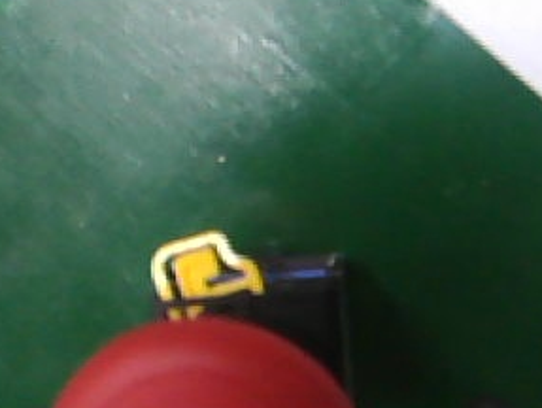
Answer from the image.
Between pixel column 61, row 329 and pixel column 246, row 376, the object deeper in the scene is pixel column 61, row 329.
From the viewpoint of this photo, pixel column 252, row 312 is 0.14 m away.
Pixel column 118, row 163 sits 0.17 m from the camera.
